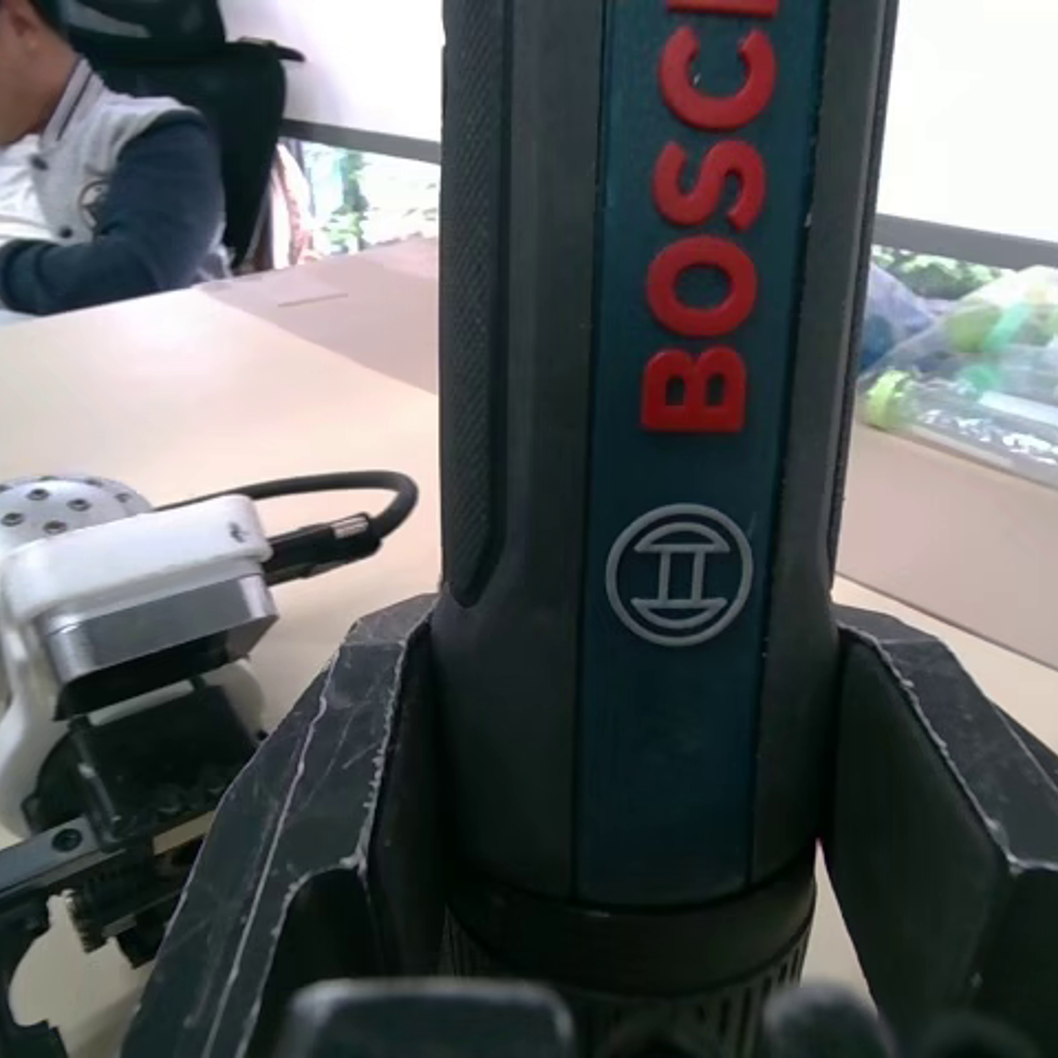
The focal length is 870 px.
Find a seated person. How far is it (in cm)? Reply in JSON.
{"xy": [20, 175], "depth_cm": 117.1}
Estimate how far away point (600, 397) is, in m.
0.064
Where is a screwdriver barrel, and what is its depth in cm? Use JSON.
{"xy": [660, 400], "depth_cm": 6.4}
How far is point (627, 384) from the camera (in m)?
0.064
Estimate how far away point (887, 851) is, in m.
0.070
